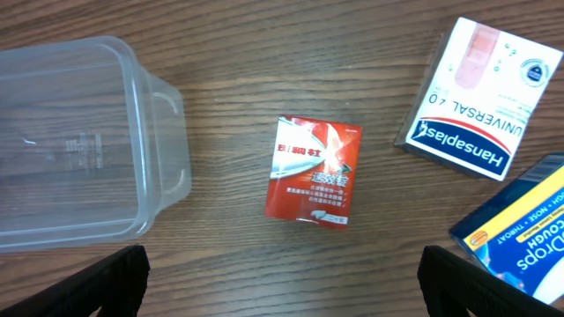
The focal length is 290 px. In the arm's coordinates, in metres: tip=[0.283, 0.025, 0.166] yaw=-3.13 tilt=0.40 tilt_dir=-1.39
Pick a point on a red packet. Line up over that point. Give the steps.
Red packet: at (314, 172)
Going straight down, the gripper lands at: (292, 193)
Error right in the picture ≈ 0.017 m
Error up in the picture ≈ 0.018 m
Picture right, in the arm's axes = (cos(yaw), sin(yaw)) = (cos(-3.13), sin(-3.13)) = (-1.000, -0.012)
Picture up, in the arm's axes = (-sin(yaw), cos(yaw)) = (0.012, -1.000)
Move = error right × picture right + error up × picture up = 0.017 × (-1.000, -0.012) + 0.018 × (0.012, -1.000) = (-0.017, -0.018) m
Goal = tip + move = (0.283, 0.025) + (-0.017, -0.018) = (0.266, 0.007) m
Length of the move = √((-0.017)² + (-0.018)²) = 0.025 m
Lined up to begin with (within 0.02 m)? 0.025 ≥ 0.02, so no
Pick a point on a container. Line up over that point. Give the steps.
Container: at (162, 176)
Going straight down, the gripper lands at: (292, 193)
Error right in the picture ≈ -0.098 m
Error up in the picture ≈ 0.016 m
Picture right, in the arm's axes = (cos(yaw), sin(yaw)) = (cos(-3.13), sin(-3.13)) = (-1.000, -0.012)
Picture up, in the arm's axes = (-sin(yaw), cos(yaw)) = (0.012, -1.000)
Move = error right × picture right + error up × picture up = -0.098 × (-1.000, -0.012) + 0.016 × (0.012, -1.000) = (0.098, -0.015) m
Goal = tip + move = (0.283, 0.025) + (0.098, -0.015) = (0.381, 0.010) m
Length of the move = √(0.098² + (-0.015)²) = 0.099 m
Lined up to begin with (within 0.02 m)? 0.099 ≥ 0.02, so no
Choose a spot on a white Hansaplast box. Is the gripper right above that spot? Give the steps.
White Hansaplast box: at (471, 100)
Going straight down, the gripper lands at: (292, 193)
Error right in the picture ≈ 0.137 m
Error up in the picture ≈ 0.075 m
Picture right, in the arm's axes = (cos(yaw), sin(yaw)) = (cos(-3.13), sin(-3.13)) = (-1.000, -0.012)
Picture up, in the arm's axes = (-sin(yaw), cos(yaw)) = (0.012, -1.000)
Move = error right × picture right + error up × picture up = 0.137 × (-1.000, -0.012) + 0.075 × (0.012, -1.000) = (-0.136, -0.077) m
Goal = tip + move = (0.283, 0.025) + (-0.136, -0.077) = (0.147, -0.052) m
Length of the move = √((-0.136)² + (-0.077)²) = 0.156 m
Lined up (within 0.02 m)? 0.156 ≥ 0.02, so no
